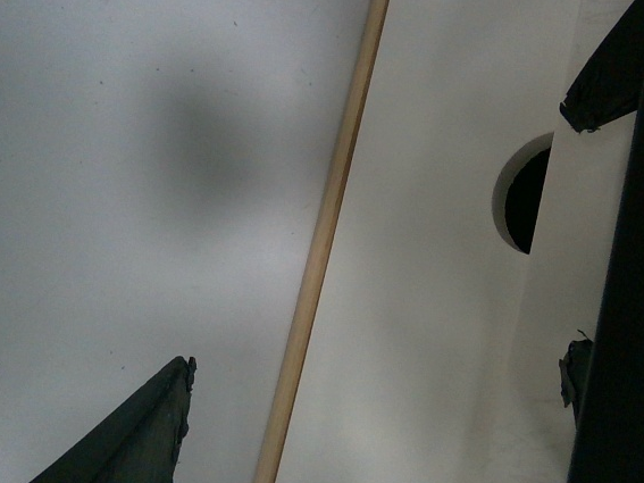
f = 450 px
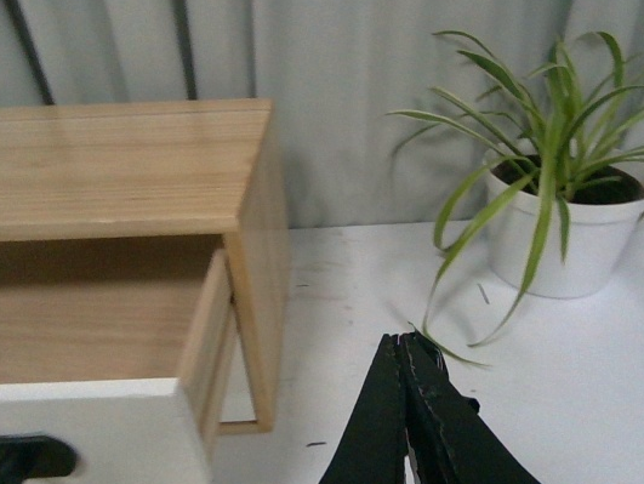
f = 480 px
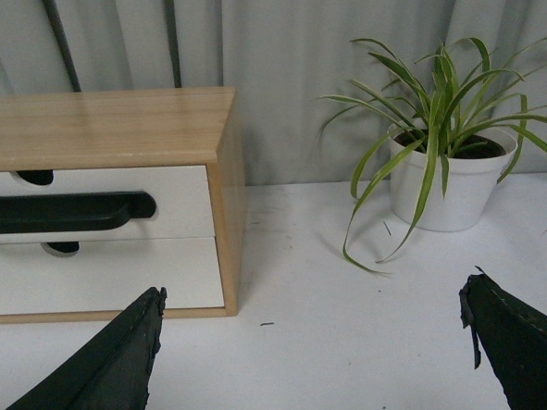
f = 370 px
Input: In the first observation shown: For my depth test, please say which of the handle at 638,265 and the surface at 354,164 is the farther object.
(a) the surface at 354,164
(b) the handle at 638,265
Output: (a) the surface at 354,164
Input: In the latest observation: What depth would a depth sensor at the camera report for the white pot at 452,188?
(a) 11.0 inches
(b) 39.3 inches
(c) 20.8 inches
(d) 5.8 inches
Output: (c) 20.8 inches
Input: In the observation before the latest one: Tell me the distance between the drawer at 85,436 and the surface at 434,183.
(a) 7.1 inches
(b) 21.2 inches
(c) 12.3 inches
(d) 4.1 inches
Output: (b) 21.2 inches
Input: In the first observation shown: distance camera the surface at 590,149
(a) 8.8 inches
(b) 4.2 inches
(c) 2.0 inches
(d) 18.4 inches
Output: (b) 4.2 inches
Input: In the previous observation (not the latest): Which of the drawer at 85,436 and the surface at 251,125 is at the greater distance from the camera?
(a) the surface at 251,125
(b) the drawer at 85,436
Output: (a) the surface at 251,125
